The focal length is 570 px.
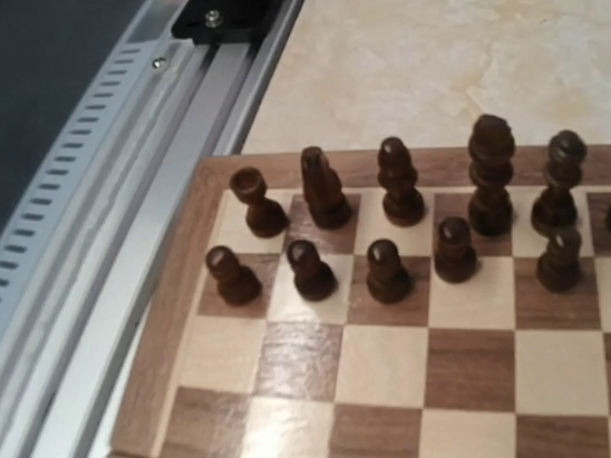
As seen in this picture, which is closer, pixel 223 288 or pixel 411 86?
pixel 223 288

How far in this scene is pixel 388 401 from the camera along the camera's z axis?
18.9cm

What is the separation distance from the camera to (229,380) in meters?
0.207

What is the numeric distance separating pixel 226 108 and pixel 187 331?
15.5 centimetres

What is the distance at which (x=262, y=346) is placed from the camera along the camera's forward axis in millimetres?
212

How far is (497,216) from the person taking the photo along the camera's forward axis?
207mm

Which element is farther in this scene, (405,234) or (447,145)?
(447,145)

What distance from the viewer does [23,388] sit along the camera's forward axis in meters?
0.253

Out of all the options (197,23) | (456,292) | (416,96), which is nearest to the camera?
(456,292)

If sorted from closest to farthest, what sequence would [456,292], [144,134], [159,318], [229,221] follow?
[456,292] < [159,318] < [229,221] < [144,134]

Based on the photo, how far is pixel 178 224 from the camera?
10.04 inches

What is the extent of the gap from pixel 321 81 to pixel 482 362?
0.193 meters

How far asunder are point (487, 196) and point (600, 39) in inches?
6.50

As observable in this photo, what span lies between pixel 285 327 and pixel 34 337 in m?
0.141

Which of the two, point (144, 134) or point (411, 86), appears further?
point (144, 134)

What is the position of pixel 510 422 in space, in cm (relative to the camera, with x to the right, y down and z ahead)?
(6.7, 6.3, 17.4)

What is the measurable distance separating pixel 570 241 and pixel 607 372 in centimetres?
4.6

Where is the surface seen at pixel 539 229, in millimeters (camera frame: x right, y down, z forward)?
(89, 0, 208)

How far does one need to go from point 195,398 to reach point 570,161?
0.513 feet

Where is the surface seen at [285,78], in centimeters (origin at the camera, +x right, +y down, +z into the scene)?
(-1.2, -8.9, 33.1)

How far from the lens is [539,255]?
0.205 m

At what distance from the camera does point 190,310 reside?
22.8 cm

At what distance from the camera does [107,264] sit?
286 mm
